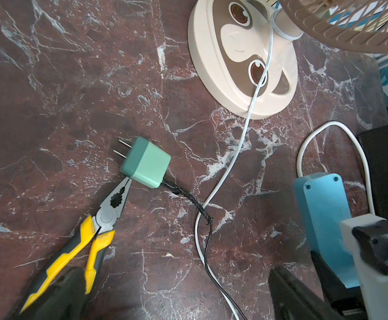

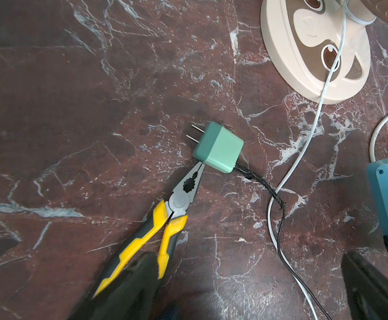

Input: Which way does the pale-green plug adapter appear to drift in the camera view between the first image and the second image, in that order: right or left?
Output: right
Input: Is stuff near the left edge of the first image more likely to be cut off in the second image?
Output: no
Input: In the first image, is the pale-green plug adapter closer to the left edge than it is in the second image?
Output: yes
